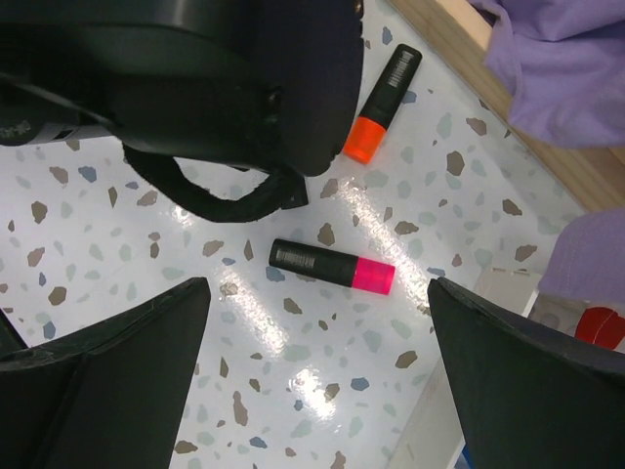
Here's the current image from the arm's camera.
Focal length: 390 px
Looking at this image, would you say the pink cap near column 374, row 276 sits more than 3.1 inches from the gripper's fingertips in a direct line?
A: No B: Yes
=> B
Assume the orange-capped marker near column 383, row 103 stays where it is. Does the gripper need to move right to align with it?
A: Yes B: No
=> A
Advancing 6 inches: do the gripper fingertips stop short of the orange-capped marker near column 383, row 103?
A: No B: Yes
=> B
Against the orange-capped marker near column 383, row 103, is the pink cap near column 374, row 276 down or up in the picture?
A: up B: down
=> B
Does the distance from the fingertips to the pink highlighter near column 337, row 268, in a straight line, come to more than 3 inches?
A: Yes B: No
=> A
